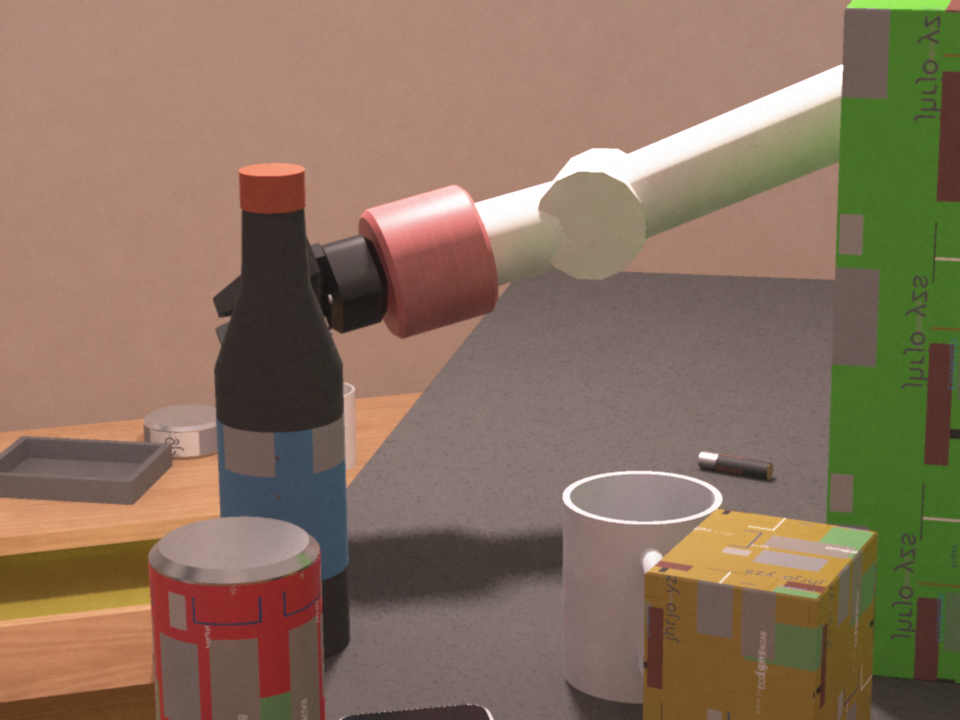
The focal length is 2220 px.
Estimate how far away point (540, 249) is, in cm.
117.9
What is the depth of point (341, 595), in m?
1.056
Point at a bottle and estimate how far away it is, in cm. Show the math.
Pixel: (284, 390)
Opposite edges: (216, 414), (343, 409)
Apparent size = √((343 − 216)² + (414 − 409)²) = 127 px
Real size ≈ 5.9 cm
Depth = focal length × real size / apparent size = 2220 × 5.9 / 127 = 103.1 cm
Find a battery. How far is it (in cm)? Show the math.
Pixel: (735, 465)
Opposite edges: (698, 459), (772, 471)
Apparent size = √((772 − 698)² + (471 − 459)²) = 75 px
Real size ≈ 4.6 cm
Depth = focal length × real size / apparent size = 2220 × 4.6 / 75 = 136.2 cm
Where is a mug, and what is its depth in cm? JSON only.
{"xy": [619, 570], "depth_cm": 98.7}
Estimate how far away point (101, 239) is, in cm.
379.4
